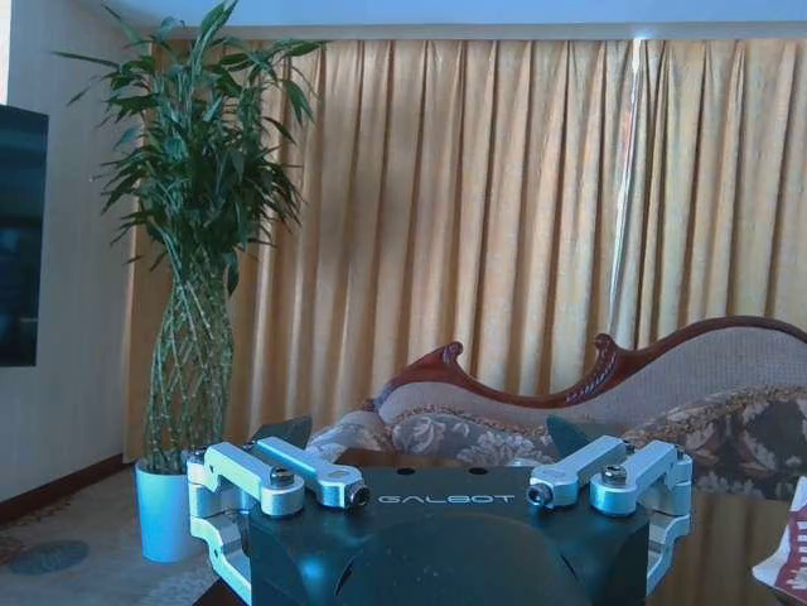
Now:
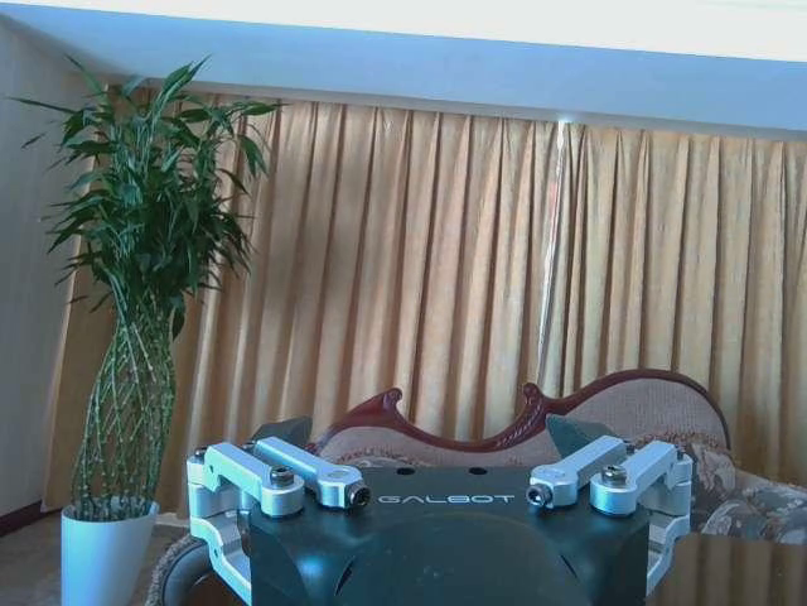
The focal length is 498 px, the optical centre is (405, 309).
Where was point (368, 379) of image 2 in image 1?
[427, 333]
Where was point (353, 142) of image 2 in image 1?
[403, 81]
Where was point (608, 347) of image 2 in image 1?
[690, 294]
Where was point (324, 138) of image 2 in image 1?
[372, 79]
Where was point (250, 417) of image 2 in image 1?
[309, 376]
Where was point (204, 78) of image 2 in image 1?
[246, 23]
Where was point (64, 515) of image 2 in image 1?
[138, 468]
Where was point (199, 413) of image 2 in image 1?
[260, 370]
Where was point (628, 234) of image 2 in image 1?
[716, 165]
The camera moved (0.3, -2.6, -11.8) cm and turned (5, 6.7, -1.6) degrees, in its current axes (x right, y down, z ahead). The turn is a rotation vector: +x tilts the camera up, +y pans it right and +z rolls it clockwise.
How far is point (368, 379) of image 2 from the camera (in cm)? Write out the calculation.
Match in image 1: (427, 333)
Lens distortion: small
Corrected for the turn = (427, 333) rotated by (-5, -6.7, 1.6) degrees = (367, 377)
Parallax in y = 377 - 379 = -2 px, too small to triangulate
Estimated depth ~ 257.6 cm
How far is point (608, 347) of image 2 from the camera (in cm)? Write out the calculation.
Match in image 1: (690, 294)
Lens distortion: small
Corrected for the turn = (690, 294) rotated by (-5, -6.7, 1.6) degrees = (617, 344)
Parallax in x = 617 - 608 = 9 px, too small to triangulate
Estimated depth ~ 260.5 cm
